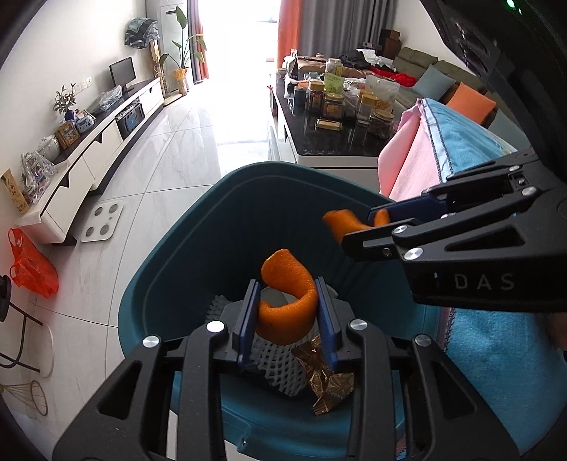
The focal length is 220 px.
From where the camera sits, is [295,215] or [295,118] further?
[295,118]

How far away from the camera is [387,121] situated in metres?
0.737

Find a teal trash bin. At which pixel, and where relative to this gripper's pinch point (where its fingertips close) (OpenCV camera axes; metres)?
[247, 174], offset (-0.031, -0.080, 0.046)

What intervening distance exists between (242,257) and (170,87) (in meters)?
3.161

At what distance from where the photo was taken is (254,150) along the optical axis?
1427 mm

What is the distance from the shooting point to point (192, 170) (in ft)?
4.162

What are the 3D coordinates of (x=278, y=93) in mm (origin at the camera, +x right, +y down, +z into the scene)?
(-40, -819, 1142)

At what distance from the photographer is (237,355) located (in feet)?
0.202

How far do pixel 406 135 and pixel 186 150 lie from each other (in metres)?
1.508

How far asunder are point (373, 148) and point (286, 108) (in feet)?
1.547

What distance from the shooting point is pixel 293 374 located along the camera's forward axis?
21.1 cm

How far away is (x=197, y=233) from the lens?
0.155 m

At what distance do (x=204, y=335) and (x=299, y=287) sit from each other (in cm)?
5.2

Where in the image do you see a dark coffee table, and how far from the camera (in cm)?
(337, 141), 73.0 cm

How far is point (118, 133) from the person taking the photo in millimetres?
1236

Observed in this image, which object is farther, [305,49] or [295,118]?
[305,49]

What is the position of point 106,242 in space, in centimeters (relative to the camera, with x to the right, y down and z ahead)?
(-97.5, 7.9, 88.5)

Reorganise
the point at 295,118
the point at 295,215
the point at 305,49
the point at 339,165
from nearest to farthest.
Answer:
1. the point at 295,215
2. the point at 339,165
3. the point at 295,118
4. the point at 305,49

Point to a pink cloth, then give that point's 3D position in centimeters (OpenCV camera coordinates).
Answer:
(407, 166), at (20.9, -10.6, 31.8)

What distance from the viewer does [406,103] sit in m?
1.384

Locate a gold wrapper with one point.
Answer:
[329, 382]

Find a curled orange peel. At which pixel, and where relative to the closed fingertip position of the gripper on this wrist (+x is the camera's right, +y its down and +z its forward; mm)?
(288, 324), offset (2, 5, -46)
